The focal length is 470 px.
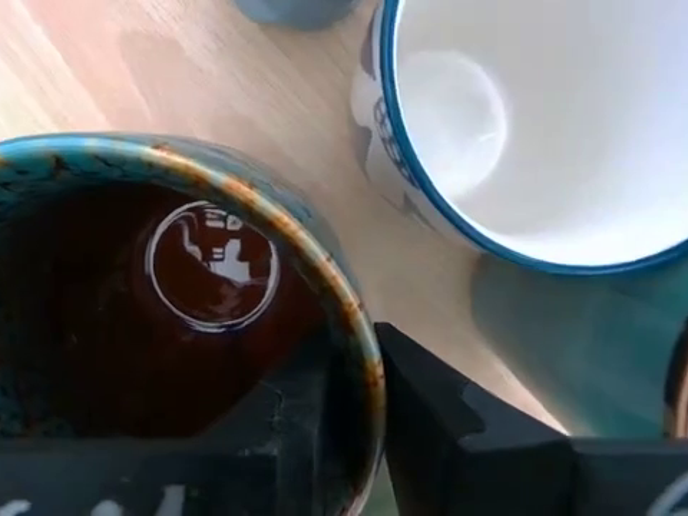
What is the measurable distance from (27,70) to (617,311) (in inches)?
8.58

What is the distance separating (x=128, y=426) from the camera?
127mm

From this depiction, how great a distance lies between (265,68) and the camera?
0.617 ft

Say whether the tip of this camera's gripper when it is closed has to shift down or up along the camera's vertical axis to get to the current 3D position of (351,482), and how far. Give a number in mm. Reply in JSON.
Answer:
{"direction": "down", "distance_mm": 24}

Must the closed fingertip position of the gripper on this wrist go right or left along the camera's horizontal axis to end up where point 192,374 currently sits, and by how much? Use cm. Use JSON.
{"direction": "left", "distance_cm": 5.2}

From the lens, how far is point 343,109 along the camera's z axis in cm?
19.4

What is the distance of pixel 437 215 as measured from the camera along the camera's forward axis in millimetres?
100

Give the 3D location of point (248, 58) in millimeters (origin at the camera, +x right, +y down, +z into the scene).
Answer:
(-39, -81, 187)

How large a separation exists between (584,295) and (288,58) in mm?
140

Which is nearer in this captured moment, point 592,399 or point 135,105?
point 592,399

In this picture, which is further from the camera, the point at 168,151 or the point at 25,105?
the point at 25,105

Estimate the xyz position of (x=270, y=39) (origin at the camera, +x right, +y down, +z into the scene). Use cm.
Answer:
(-3.0, -8.9, 18.6)

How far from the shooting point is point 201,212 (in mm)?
161

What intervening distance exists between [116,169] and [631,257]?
0.338ft

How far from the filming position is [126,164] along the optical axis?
0.256 ft

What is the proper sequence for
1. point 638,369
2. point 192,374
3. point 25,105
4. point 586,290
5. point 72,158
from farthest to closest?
point 25,105 → point 192,374 → point 586,290 → point 638,369 → point 72,158

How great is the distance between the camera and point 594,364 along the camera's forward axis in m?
0.118

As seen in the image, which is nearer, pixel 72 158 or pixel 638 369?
pixel 72 158

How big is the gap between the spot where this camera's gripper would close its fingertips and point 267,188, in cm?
4.3

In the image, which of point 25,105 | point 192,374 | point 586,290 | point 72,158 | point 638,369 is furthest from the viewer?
point 25,105

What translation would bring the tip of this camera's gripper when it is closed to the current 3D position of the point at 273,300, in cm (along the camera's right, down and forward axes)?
(-2.8, -0.4, 5.7)

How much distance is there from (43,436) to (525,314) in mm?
147

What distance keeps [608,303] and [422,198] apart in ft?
0.177

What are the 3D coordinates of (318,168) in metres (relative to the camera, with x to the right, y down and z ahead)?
(-0.011, -0.038, 0.197)

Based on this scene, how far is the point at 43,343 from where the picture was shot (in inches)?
4.74

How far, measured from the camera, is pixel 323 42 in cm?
18.9

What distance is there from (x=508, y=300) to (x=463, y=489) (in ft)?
0.411
